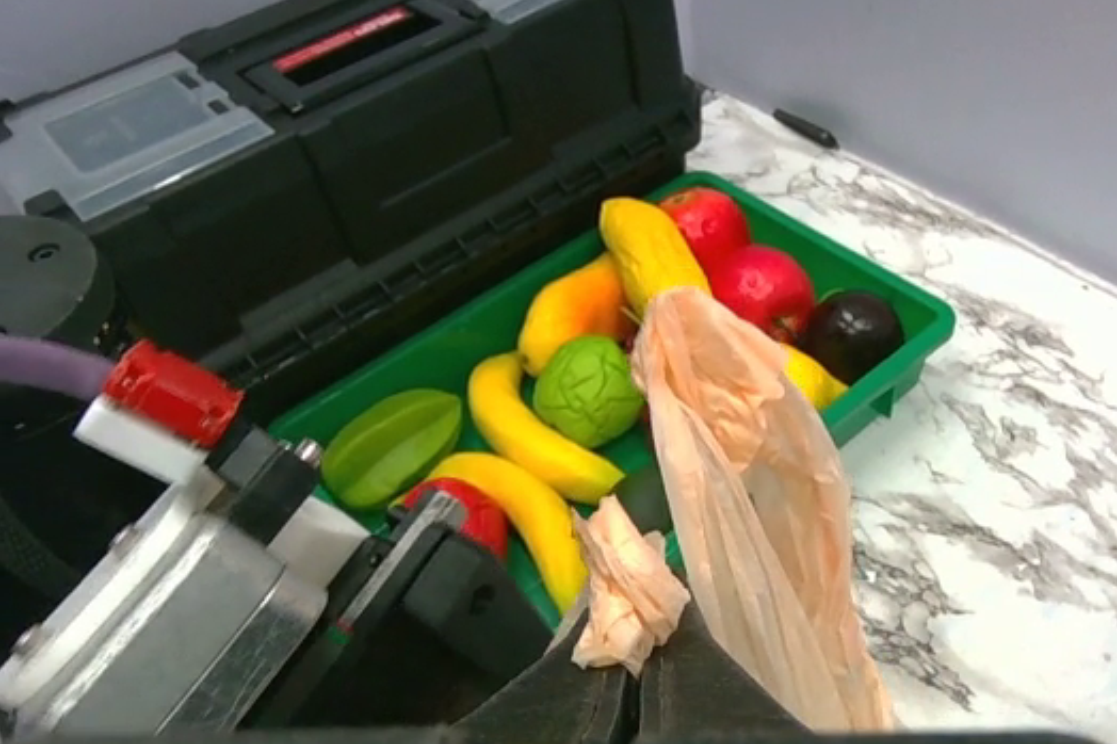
Depth check: is the bag at 759,431 closer to or farther from the camera than the green fruit at 589,399 is? Choose closer or farther.
a. farther b. closer
b. closer

To be at the bag at 759,431, must the red fruit at 759,282 go farther from the camera or closer to it?
a. closer b. farther
a. closer

Where is the bag at 759,431 relative to the green fruit at 589,399 in the image, left or right?
a. left b. right
b. right

left or right: which way does the red fruit at 759,282 go to reach the green fruit at 589,399?
a. right b. left
b. left

With the gripper camera view in mind, would the green fruit at 589,399 be narrower than 3 inches?
a. Yes b. No
a. Yes

As seen in the frame, should the green fruit at 589,399 be carried up or down to reach the red fruit at 759,282?
a. down b. up
b. up

With respect to the bag at 759,431, does the red fruit at 759,282 appear down or up in the frame?
a. down b. up
b. up

